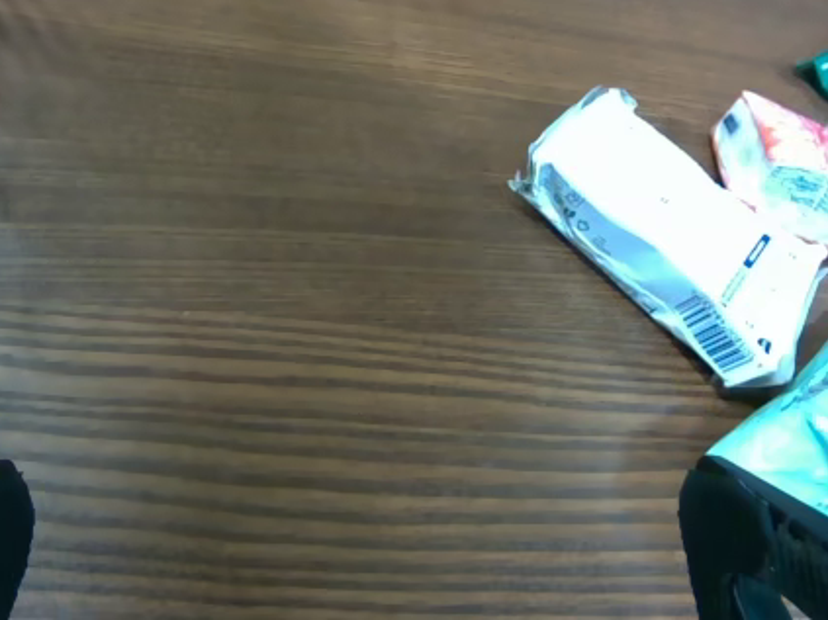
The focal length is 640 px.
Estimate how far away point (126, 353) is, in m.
0.20
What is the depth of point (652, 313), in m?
0.25
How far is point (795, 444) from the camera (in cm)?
19.9
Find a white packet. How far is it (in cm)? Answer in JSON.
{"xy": [703, 261], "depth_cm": 23.7}
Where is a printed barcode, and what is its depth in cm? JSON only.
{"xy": [717, 339], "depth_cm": 23.1}
